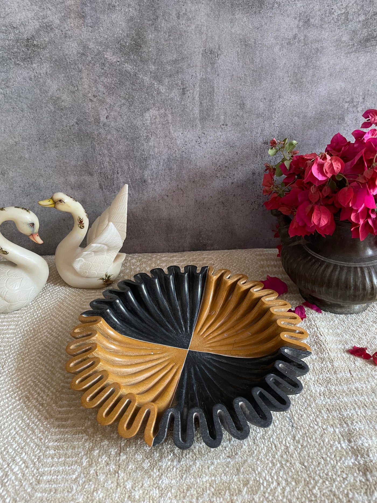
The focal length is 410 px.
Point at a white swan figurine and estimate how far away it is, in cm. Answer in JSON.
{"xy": [97, 242], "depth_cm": 60.6}
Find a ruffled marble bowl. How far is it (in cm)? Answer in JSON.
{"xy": [188, 356], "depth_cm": 51.9}
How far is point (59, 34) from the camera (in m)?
0.590
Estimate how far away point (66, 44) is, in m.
0.595
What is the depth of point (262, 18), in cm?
58.7
